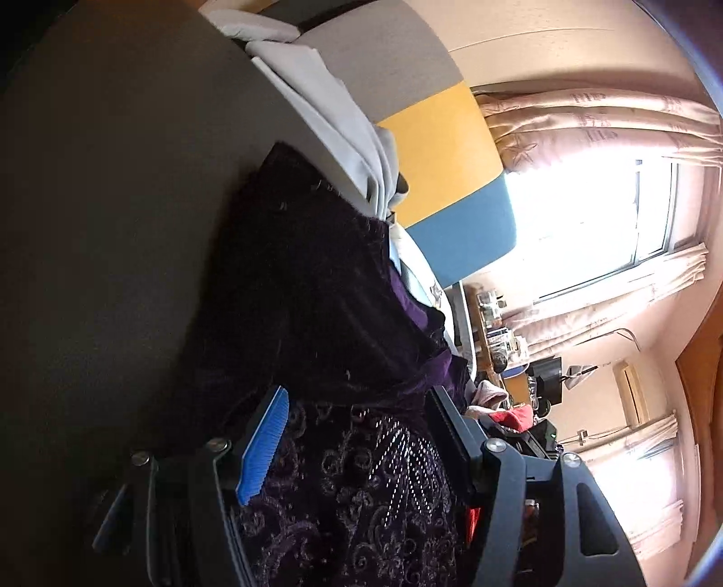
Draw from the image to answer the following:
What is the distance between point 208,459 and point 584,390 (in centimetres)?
355.9

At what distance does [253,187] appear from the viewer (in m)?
0.165

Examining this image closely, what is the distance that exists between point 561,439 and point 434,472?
10.578ft

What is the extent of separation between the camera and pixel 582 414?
2198mm

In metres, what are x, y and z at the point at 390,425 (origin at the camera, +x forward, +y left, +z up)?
(0.225, -0.030, -0.096)

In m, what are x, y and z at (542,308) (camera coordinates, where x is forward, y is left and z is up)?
(1.587, -1.270, 0.040)

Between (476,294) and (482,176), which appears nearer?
(482,176)

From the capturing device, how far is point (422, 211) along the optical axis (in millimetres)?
899

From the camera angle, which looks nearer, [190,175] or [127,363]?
[127,363]

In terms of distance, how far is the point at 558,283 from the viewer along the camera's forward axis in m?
1.551

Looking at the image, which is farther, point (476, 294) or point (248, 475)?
point (476, 294)

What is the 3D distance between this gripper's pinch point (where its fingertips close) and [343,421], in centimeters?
6.7

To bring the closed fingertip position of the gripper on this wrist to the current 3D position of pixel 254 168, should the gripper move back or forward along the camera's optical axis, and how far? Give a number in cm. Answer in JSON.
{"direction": "forward", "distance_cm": 5.2}

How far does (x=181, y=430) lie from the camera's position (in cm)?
9.3

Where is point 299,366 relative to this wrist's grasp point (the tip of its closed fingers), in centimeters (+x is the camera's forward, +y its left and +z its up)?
(2.0, 3.1, 0.6)

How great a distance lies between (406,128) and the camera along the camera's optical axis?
68.5 centimetres

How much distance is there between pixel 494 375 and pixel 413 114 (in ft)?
4.099

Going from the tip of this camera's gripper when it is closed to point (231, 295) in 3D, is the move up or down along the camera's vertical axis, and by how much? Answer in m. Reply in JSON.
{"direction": "up", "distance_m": 0.044}

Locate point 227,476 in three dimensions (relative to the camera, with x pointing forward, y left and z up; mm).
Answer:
(63, 36, -46)

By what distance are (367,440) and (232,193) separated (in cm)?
20.0

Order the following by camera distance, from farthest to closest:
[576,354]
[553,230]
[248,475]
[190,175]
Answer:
1. [576,354]
2. [553,230]
3. [190,175]
4. [248,475]

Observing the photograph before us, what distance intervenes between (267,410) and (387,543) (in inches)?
6.89

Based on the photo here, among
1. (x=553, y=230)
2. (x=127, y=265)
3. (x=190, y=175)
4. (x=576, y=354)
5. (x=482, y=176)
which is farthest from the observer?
(x=576, y=354)

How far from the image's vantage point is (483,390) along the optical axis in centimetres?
62.8

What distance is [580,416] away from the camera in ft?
7.229

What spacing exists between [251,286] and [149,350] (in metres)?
0.063

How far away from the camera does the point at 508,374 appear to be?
2.010 m
